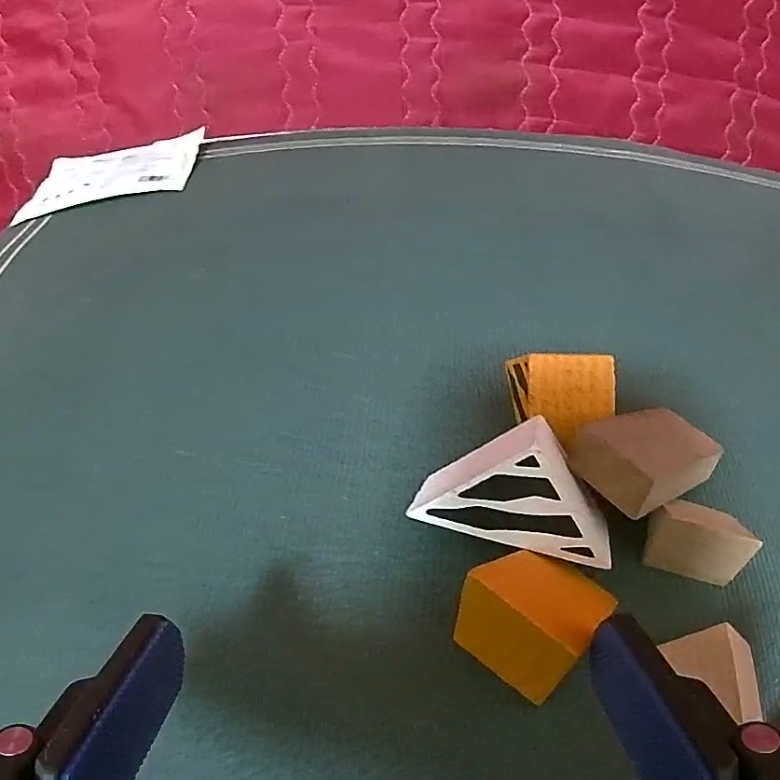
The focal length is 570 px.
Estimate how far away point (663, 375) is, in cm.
21.9
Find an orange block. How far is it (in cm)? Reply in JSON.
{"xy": [528, 611], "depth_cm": 12.6}
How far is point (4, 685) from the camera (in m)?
0.136
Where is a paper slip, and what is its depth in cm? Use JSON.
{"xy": [161, 165], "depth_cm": 37.4}
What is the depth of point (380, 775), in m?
0.126
